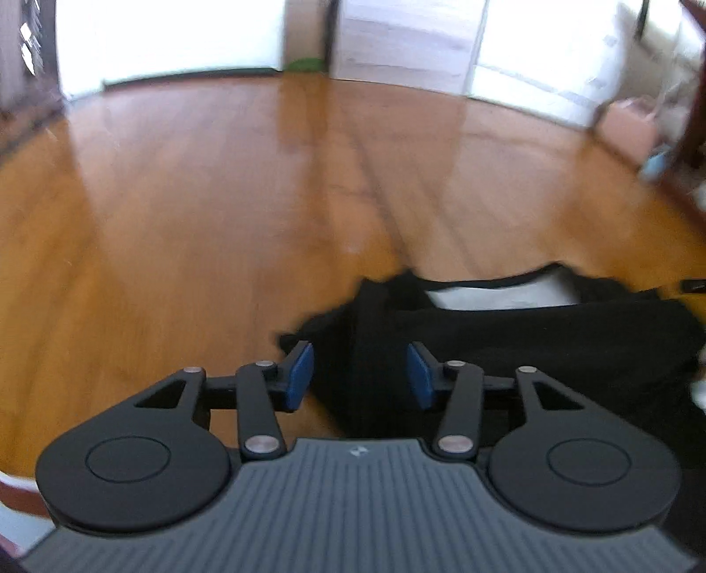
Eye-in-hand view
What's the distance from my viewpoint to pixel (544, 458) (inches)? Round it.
2in

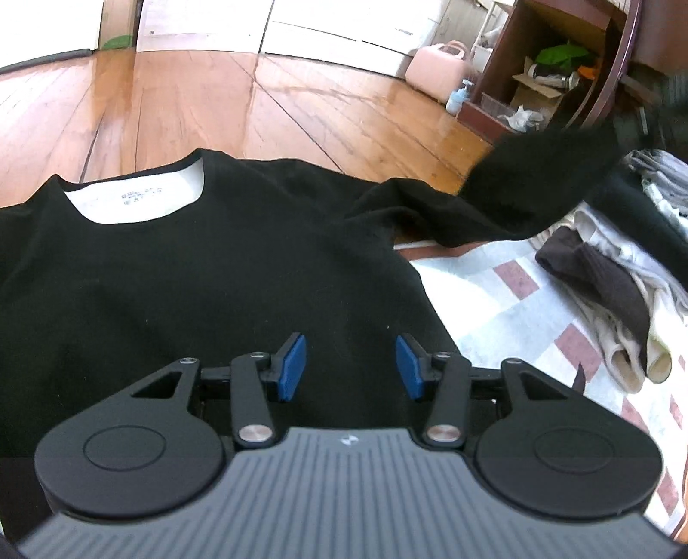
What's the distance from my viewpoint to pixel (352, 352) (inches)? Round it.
8in

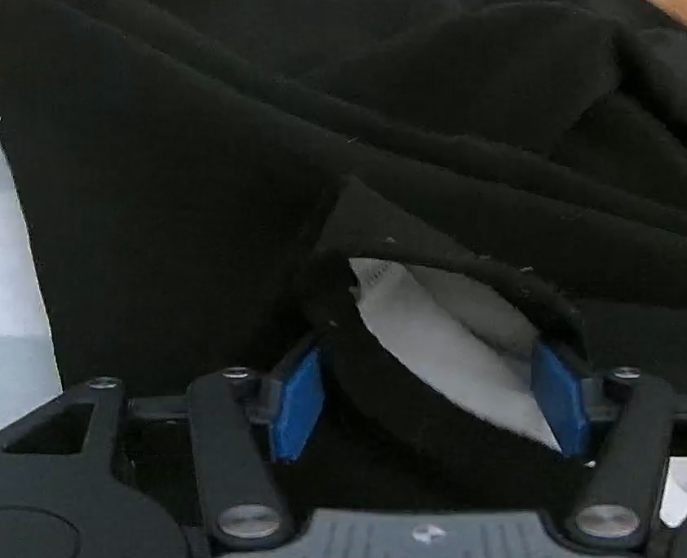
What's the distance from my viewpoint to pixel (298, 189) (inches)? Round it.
7in

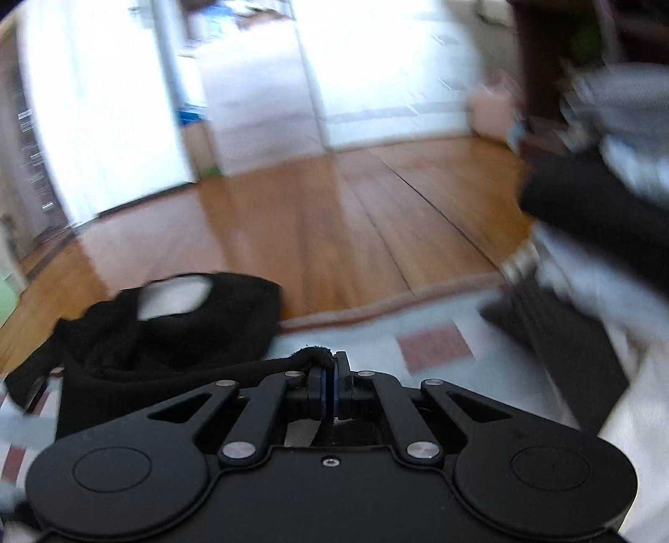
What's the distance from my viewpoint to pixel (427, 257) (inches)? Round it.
18in

